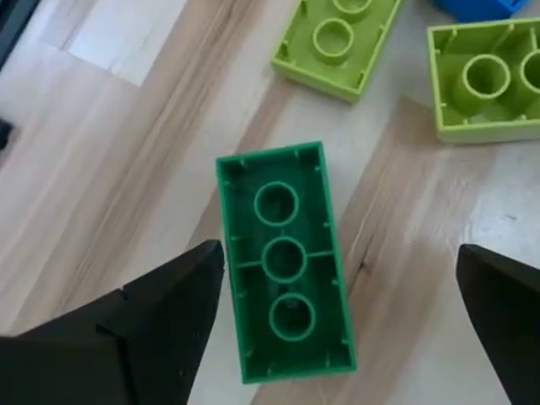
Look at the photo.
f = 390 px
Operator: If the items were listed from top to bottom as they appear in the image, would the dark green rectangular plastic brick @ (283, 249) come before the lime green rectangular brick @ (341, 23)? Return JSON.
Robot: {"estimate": "no"}
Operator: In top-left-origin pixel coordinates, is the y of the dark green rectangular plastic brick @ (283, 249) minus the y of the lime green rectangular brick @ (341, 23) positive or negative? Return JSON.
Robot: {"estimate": "positive"}
